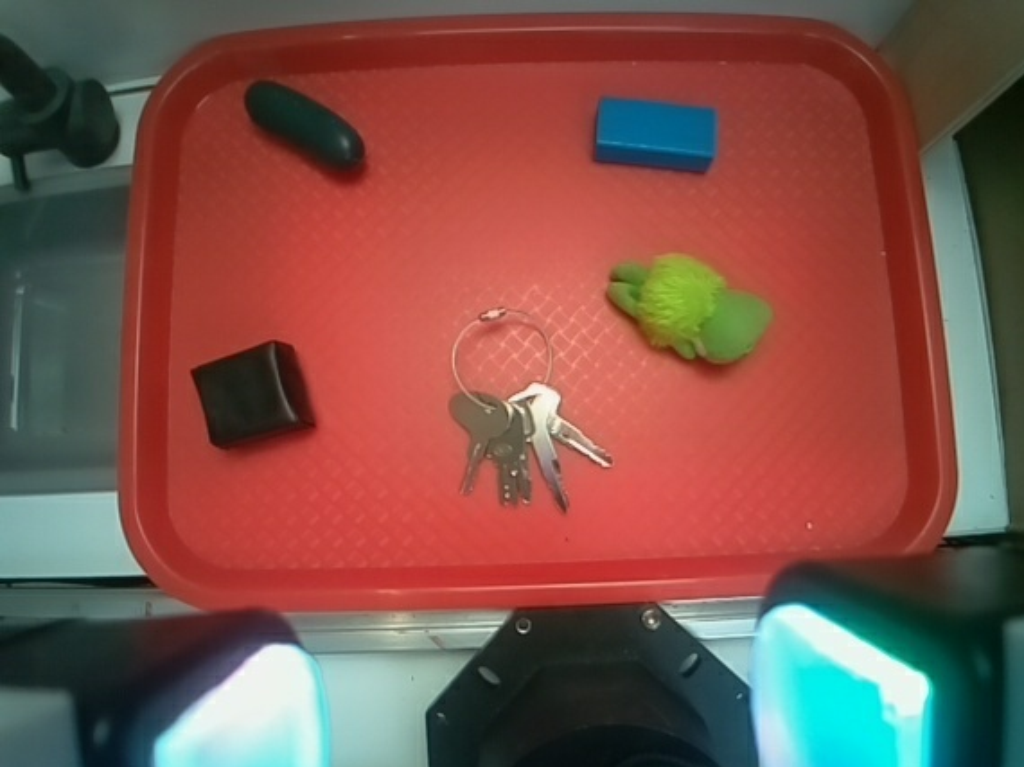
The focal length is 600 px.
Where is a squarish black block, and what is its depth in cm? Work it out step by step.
Location: (250, 392)
Endpoints: (204, 408), (303, 381)
Size in pixels = sqrt((303 - 204)^2 + (408 - 381)^2) = 103 px
Actual size ≈ 4.8 cm
Distance from the camera = focal length * actual size / size in pixels = 600 * 4.8 / 103 = 28.0 cm
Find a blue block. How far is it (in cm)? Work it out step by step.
Location: (656, 135)
Endpoints: (597, 128), (716, 141)
Size in pixels = sqrt((716 - 597)^2 + (141 - 128)^2) = 120 px
Actual size ≈ 6.1 cm
Distance from the camera = focal length * actual size / size in pixels = 600 * 6.1 / 120 = 30.5 cm
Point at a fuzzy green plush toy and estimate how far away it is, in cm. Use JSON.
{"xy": [690, 308], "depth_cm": 26.7}
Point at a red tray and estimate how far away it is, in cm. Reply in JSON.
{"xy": [539, 546], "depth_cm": 28.8}
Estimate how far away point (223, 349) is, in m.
0.295
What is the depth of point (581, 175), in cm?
30.4
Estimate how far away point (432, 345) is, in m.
0.296
